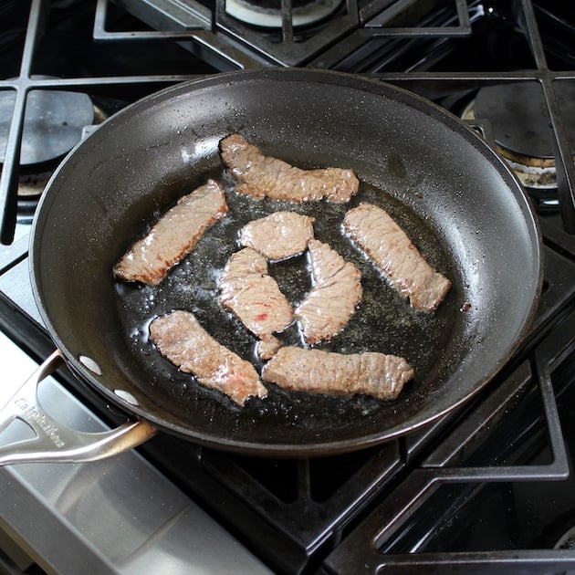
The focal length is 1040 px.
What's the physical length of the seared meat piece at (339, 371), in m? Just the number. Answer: 0.085
